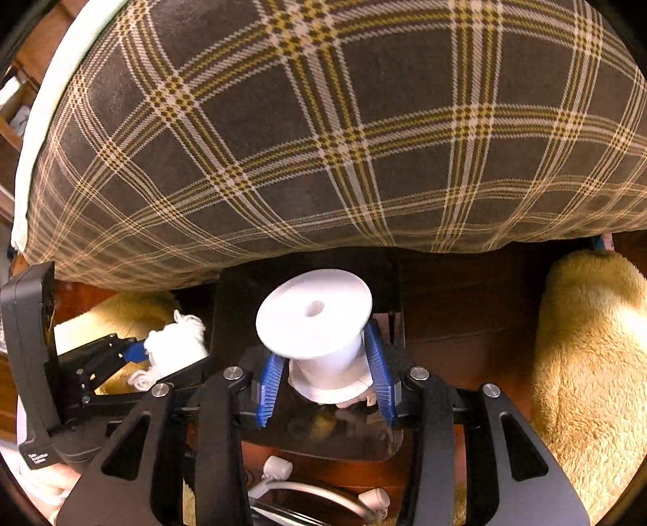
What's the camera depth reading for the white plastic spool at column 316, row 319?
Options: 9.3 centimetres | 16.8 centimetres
9.3 centimetres
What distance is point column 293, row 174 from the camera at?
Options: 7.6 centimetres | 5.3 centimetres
7.6 centimetres
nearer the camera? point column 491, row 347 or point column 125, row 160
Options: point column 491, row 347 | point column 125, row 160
point column 125, row 160
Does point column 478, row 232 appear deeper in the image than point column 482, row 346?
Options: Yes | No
No
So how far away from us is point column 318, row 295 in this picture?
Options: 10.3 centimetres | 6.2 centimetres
10.3 centimetres
